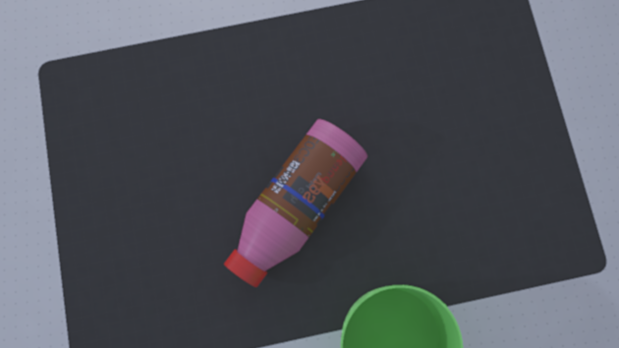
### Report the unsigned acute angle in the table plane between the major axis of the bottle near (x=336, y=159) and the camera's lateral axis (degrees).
54

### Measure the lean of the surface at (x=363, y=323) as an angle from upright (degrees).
90

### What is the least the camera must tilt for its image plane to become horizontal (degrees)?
13

